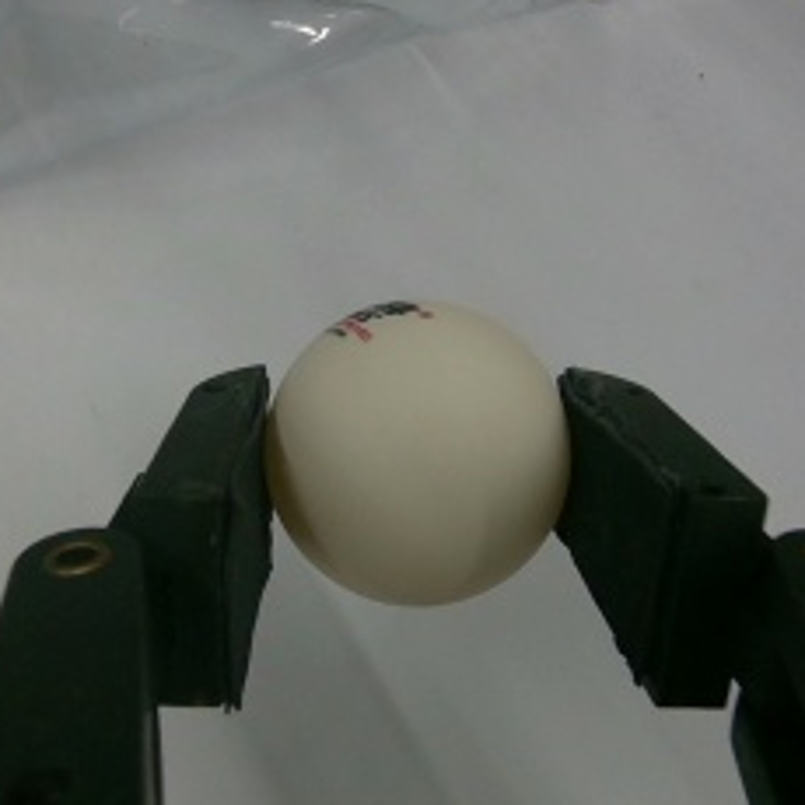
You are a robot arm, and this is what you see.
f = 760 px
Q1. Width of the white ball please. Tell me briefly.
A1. Probably around 32 millimetres.

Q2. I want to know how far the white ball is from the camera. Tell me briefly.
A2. Somewhere near 70 millimetres.

